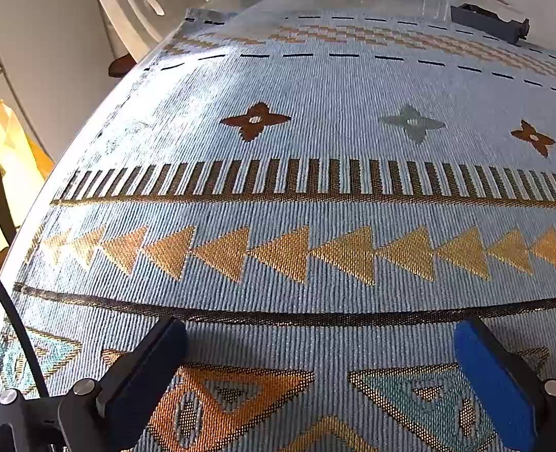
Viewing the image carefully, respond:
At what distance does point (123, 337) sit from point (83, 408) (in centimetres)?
6.1

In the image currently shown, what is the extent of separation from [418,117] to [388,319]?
0.454 ft

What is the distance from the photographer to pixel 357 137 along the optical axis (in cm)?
17.5

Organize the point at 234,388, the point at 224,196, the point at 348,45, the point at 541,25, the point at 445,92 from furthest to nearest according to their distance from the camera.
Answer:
the point at 541,25
the point at 348,45
the point at 445,92
the point at 224,196
the point at 234,388

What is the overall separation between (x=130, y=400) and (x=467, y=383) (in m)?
0.112

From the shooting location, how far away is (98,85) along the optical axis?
2.835 feet

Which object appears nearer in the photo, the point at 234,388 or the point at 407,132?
the point at 234,388

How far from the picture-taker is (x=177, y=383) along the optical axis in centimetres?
10.5

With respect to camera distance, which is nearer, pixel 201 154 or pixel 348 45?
pixel 201 154

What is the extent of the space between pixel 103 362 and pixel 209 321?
0.052 meters

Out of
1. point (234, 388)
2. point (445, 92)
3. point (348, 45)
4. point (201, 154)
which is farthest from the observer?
point (348, 45)

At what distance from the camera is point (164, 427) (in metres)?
0.095

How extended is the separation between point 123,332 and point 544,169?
0.828 ft

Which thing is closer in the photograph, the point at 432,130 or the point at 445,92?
the point at 432,130

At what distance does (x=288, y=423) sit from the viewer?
9.3cm

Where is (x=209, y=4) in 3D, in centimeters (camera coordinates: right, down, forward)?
(-13.1, -37.8, 44.2)

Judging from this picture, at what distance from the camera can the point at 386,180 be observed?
15.3 cm

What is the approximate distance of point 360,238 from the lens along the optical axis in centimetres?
13.4

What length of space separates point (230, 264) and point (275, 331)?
0.117ft

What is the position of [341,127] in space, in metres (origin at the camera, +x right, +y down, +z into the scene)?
(0.037, -0.059, 0.182)

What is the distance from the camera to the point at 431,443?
0.081 metres

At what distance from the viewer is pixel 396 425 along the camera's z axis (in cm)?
8.7

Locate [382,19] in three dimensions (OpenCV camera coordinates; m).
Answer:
(0.120, -0.255, 0.316)
